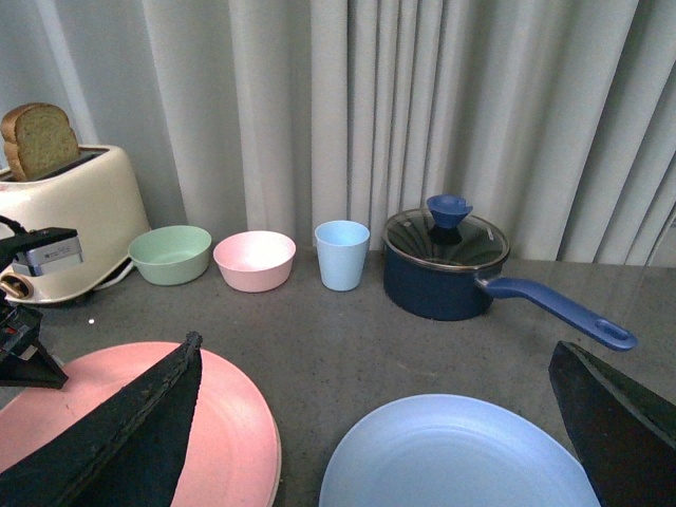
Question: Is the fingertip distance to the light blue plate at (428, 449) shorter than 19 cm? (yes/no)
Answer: No.

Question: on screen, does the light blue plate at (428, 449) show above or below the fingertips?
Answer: Below.

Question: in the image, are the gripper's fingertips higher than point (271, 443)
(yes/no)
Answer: Yes.

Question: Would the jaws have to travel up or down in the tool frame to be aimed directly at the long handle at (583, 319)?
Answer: Down.

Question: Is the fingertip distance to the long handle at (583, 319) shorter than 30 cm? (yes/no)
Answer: No.

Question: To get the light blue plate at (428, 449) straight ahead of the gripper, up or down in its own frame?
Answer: Down.

